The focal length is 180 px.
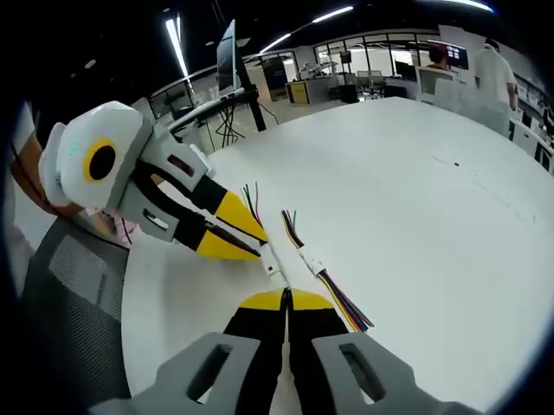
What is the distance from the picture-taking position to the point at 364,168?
26.0 centimetres

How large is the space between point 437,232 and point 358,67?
542.0cm

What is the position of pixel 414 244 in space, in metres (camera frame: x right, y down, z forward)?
(0.131, 0.033, 0.146)

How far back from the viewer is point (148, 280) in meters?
0.191

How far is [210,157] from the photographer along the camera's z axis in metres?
0.481

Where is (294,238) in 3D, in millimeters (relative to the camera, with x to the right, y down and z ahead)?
(12, 28, 189)

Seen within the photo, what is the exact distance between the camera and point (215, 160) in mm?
451

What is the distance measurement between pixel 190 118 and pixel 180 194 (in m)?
0.238

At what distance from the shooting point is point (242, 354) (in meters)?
0.046

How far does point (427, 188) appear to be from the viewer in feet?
0.635

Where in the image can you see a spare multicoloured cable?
[325,281]

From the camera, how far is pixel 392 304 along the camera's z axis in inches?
4.48

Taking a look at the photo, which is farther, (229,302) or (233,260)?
(233,260)

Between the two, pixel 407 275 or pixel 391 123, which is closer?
pixel 407 275

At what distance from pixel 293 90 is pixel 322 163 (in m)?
4.520

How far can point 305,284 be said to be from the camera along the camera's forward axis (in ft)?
0.496

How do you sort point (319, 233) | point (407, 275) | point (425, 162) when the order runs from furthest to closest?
point (425, 162)
point (319, 233)
point (407, 275)

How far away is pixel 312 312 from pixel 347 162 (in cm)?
26.1
